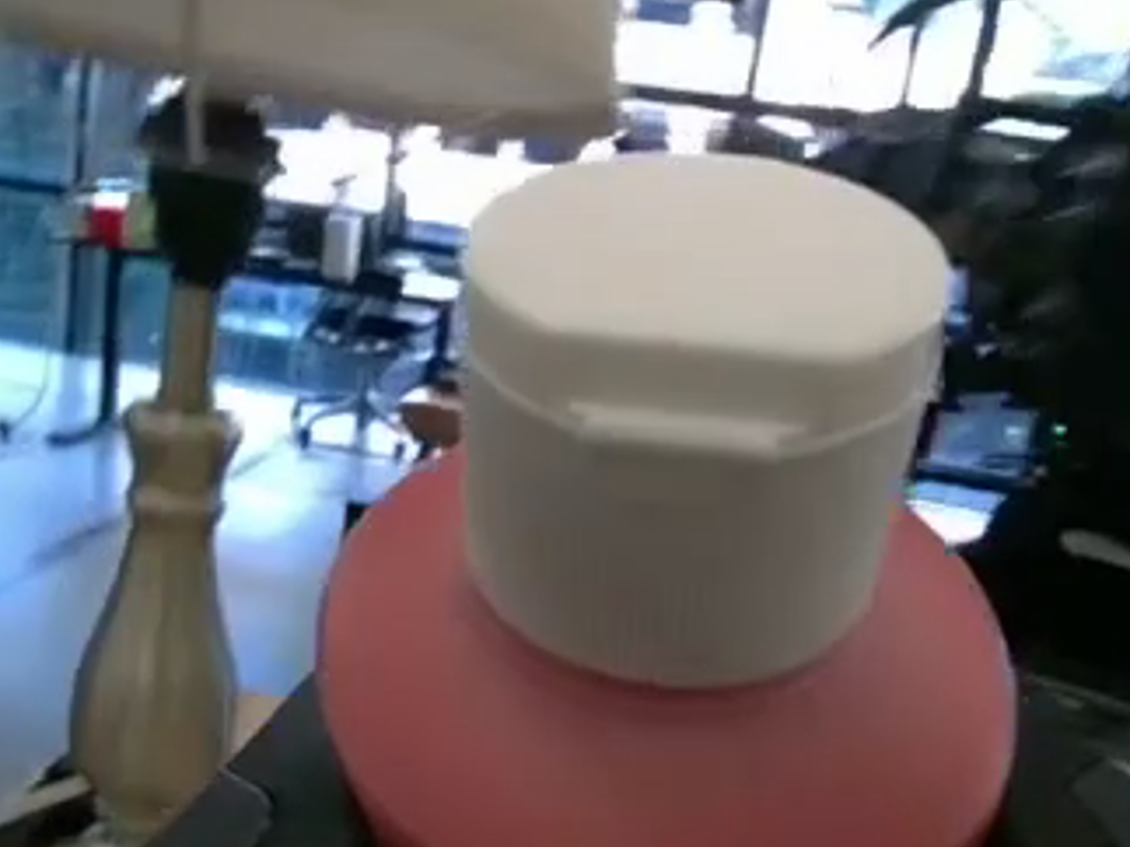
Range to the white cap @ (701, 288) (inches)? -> It's 2.4 in away.
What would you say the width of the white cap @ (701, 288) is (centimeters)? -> Best guess: 2.5 cm.
